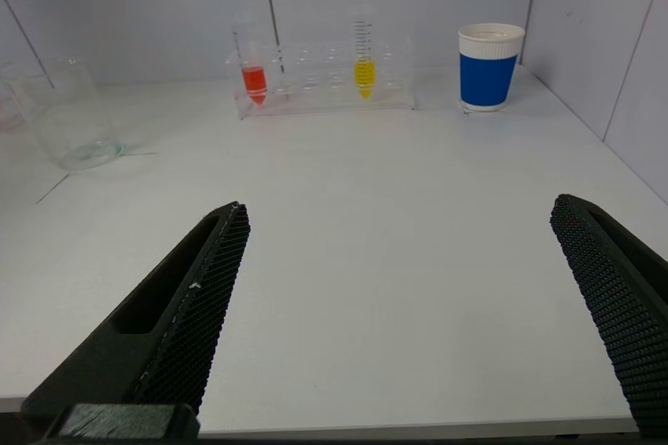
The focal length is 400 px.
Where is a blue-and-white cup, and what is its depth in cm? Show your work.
Location: (491, 41)
Opposite edges: (460, 67), (514, 67)
Size in the image = 514 − 460 = 54 px
Physical size ≈ 6.4 cm
Depth = focal length × physical size / size in the image = 400 × 6.4 / 54 = 47.4 cm
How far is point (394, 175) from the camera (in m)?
0.411
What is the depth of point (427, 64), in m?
0.673
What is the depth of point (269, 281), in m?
0.302
